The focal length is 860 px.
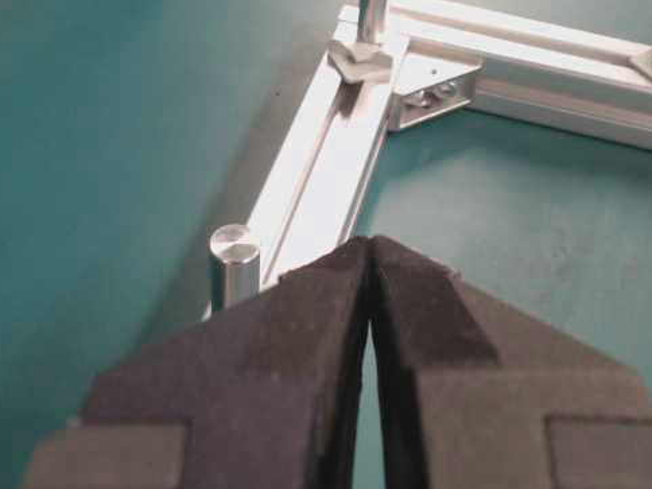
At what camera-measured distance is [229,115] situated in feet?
1.137

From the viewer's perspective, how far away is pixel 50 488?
6.8 cm

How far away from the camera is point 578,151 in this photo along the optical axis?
35.0cm

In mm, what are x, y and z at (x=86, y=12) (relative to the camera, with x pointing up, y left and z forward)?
(105, 108, 386)

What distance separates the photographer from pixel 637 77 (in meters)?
0.341

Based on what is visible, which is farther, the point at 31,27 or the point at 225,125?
the point at 31,27

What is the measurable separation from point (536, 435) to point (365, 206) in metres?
0.249

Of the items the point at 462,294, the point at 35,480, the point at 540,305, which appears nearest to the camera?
the point at 35,480

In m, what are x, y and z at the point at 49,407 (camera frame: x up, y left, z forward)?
(-0.047, 0.081, 0.251)

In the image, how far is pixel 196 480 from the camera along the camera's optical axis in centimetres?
6.8

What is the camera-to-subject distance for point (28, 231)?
0.971ft

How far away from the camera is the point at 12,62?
35.8 cm

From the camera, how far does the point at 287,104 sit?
355 millimetres

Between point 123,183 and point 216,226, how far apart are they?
0.132 ft

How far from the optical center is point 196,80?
36.0 centimetres

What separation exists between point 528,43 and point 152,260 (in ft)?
0.593

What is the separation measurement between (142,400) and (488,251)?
0.242m

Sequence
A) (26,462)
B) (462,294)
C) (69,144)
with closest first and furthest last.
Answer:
1. (462,294)
2. (26,462)
3. (69,144)

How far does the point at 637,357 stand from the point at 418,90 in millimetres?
128

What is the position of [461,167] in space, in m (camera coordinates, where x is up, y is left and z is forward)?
(0.030, -0.053, 0.337)

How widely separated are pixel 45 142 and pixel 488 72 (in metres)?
0.179

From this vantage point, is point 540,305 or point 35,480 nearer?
point 35,480

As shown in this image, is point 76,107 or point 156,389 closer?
point 156,389
